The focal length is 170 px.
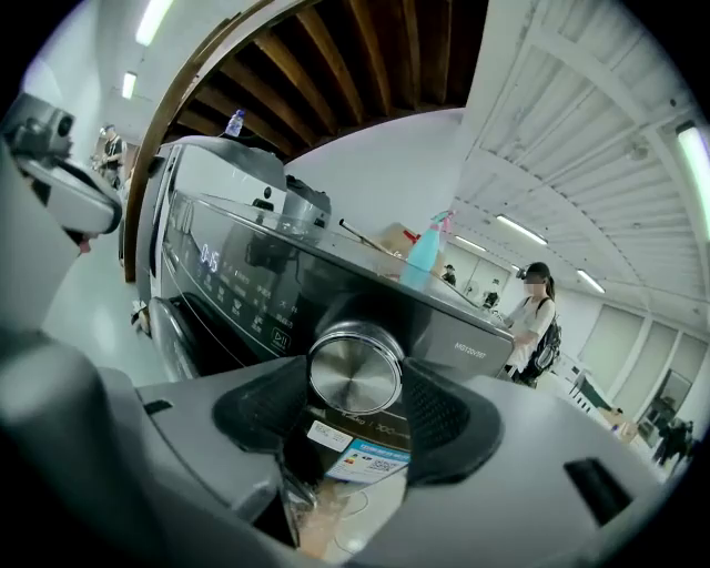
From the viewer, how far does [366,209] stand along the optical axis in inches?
60.73

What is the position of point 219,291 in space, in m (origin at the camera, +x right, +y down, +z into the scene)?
(-0.132, 0.011, 0.136)

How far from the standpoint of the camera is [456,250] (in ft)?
19.026

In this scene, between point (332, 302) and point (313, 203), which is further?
point (313, 203)

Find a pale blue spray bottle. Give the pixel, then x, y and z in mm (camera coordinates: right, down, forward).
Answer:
(424,254), at (200, -73, 468)

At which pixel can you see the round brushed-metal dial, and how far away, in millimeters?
(356, 369), 87 millimeters

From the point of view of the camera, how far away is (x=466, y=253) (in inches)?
226.55

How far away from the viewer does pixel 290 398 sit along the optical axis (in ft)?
0.239

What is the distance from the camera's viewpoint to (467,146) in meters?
1.409

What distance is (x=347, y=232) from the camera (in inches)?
64.94

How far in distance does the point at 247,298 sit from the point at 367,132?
1913 millimetres

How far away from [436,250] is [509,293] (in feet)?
26.173

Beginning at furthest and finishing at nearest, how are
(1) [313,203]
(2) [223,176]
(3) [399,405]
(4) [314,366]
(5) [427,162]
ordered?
(5) [427,162], (1) [313,203], (2) [223,176], (3) [399,405], (4) [314,366]

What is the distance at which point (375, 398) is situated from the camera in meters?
0.087

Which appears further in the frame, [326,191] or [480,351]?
[326,191]

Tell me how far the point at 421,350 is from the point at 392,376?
31 mm

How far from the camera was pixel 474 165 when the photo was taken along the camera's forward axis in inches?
73.36

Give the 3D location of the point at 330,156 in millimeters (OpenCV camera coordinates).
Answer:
(-264, -1254, 1486)

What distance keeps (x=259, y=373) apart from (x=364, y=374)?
0.179 ft

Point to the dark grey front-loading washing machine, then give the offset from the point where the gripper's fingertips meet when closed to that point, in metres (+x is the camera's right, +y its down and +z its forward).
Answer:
(221,261), offset (-0.120, -0.070, 0.027)
